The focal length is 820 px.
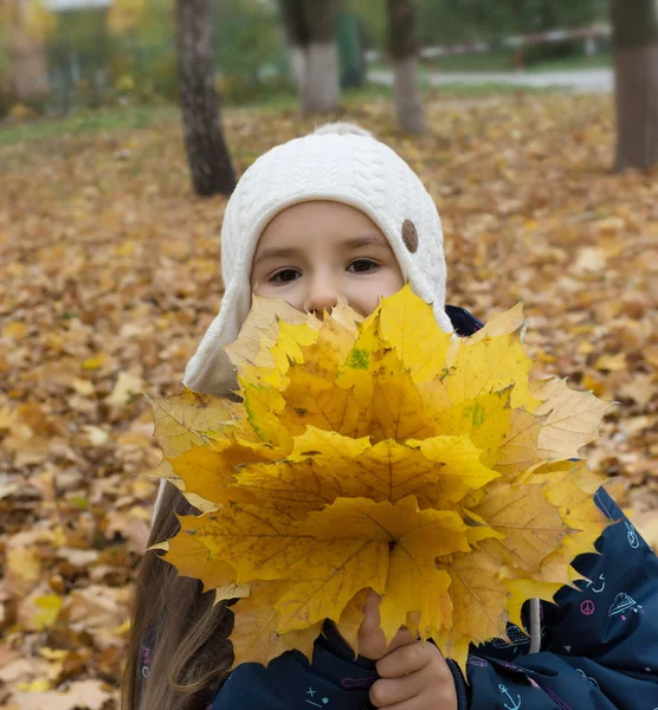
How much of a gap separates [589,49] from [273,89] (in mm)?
13057

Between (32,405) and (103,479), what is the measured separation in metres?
0.72

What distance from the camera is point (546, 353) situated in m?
4.09

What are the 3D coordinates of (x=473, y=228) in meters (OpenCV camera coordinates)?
(1.19, -1.04, 6.74)

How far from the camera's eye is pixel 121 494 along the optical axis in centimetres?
349

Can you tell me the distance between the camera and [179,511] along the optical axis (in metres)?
1.54

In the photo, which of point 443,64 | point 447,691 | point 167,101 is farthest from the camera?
point 443,64

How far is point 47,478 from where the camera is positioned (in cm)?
354

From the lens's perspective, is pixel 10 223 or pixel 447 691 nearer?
pixel 447 691

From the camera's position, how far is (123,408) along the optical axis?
4.25 metres

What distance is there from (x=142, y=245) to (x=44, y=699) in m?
5.31

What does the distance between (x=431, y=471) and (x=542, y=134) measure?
10924 millimetres

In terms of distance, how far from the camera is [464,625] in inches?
33.3

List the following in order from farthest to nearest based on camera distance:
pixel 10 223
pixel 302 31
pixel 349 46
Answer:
pixel 349 46
pixel 302 31
pixel 10 223

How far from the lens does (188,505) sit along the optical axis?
5.04ft

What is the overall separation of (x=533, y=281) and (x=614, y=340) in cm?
128

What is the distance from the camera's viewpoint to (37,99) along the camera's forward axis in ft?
59.7

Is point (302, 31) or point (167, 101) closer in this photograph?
point (302, 31)

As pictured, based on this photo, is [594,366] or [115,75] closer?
[594,366]

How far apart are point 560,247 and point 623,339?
217 cm

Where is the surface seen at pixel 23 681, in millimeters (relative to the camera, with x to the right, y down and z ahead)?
(-970, 1034, 2602)

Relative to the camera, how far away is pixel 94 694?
8.13 feet

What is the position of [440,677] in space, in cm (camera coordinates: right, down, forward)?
(15, 42, 108)
